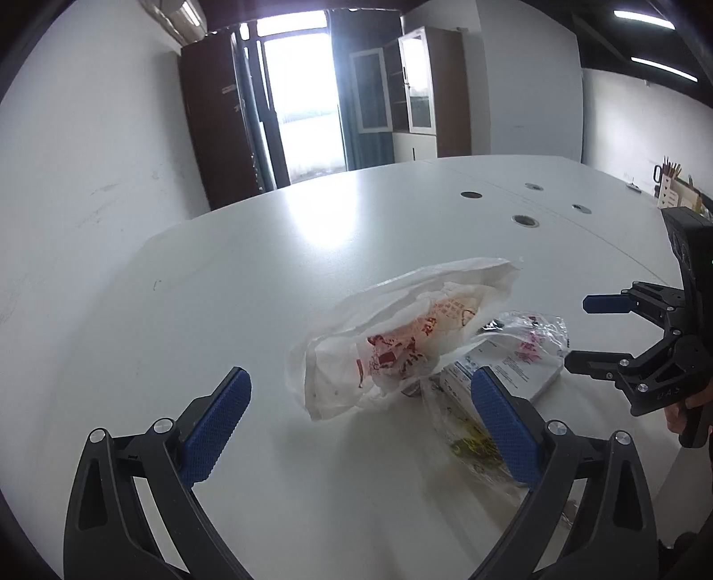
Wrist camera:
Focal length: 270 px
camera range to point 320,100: 2.7 metres
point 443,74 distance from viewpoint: 1.7 metres
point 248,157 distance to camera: 1.9 metres
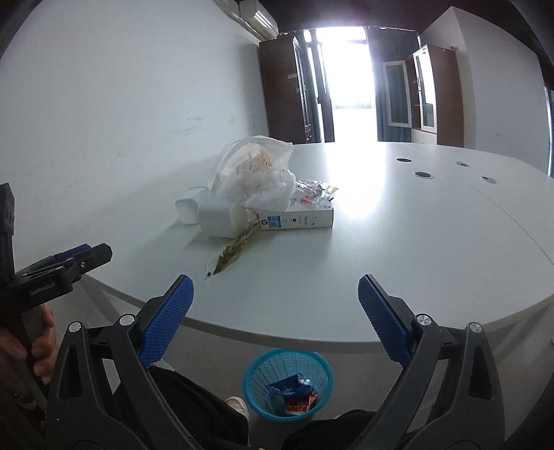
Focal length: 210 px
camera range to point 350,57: 2.6 metres
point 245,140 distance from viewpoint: 0.3 metres
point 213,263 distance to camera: 0.3 metres
